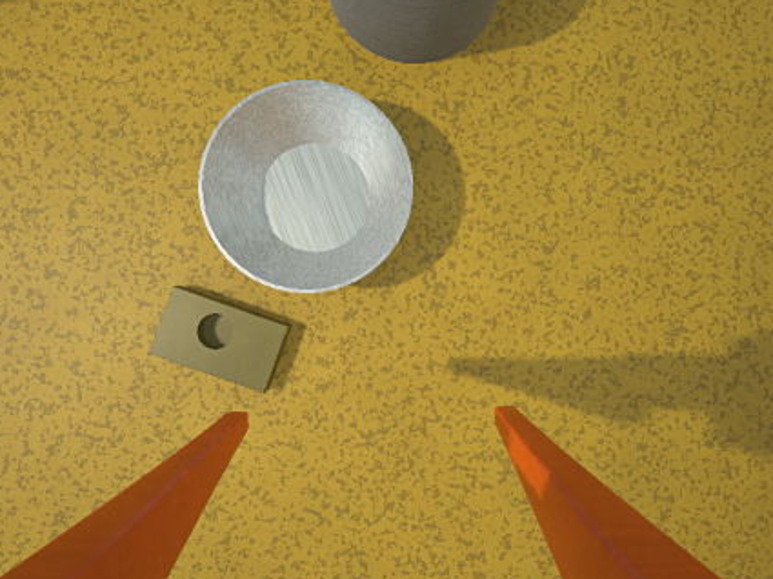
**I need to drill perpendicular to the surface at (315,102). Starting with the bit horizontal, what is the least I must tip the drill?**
roughly 40°

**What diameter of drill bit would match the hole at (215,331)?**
roughly 1.9 centimeters

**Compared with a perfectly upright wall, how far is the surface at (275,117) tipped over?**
roughly 42°

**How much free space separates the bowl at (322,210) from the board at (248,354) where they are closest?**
roughly 2.7 centimeters

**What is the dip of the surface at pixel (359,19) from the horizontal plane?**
roughly 90°

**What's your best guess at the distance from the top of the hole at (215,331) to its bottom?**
roughly 0.7 centimeters

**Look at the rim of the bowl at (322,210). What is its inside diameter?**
roughly 9.8 centimeters

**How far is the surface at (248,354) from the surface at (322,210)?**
roughly 8.5 centimeters

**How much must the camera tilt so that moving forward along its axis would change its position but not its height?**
roughly 90°

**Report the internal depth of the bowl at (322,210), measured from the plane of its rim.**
roughly 2.3 centimeters

